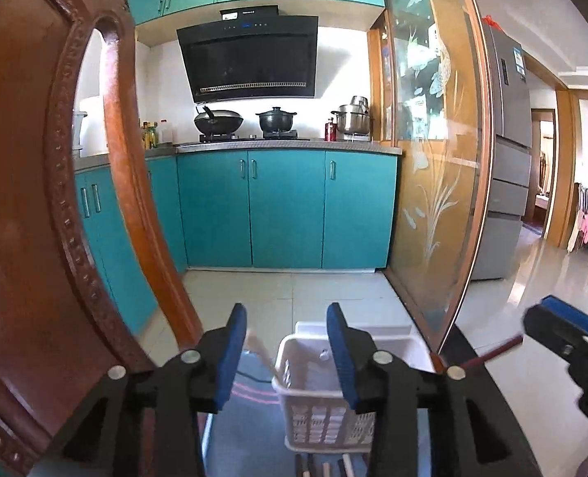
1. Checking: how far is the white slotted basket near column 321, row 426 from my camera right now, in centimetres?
19.9 centimetres or so.
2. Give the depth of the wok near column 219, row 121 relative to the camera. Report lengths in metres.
Close to 1.321 metres.
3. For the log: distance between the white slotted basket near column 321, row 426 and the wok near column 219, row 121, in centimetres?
Around 149.9 centimetres, point to point.
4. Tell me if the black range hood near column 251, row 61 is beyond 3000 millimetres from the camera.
Nope
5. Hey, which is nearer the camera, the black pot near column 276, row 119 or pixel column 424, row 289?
It looks like pixel column 424, row 289 is nearer.
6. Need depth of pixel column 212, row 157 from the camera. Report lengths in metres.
Estimated at 1.274 metres.
